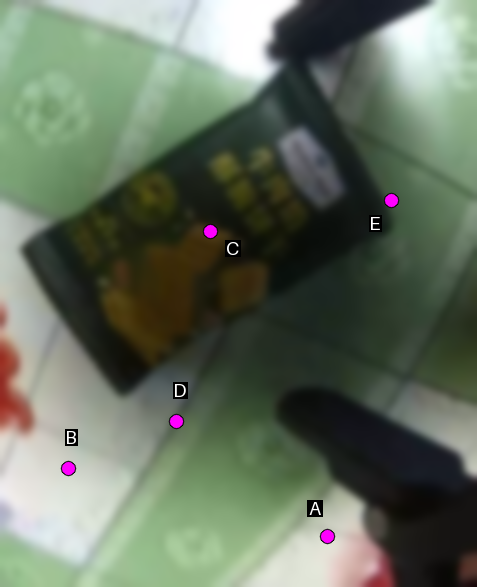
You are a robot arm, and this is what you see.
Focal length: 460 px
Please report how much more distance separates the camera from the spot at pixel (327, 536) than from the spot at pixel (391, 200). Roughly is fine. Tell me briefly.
Roughly 35 mm farther from the camera.

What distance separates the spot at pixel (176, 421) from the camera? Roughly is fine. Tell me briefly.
Around 144 mm.

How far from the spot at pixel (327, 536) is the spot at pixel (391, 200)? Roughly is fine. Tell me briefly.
Around 127 mm.

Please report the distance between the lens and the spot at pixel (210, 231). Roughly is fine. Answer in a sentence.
The spot at pixel (210, 231) sits about 116 mm away.

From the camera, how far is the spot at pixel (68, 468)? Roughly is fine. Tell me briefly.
149 mm from the camera.

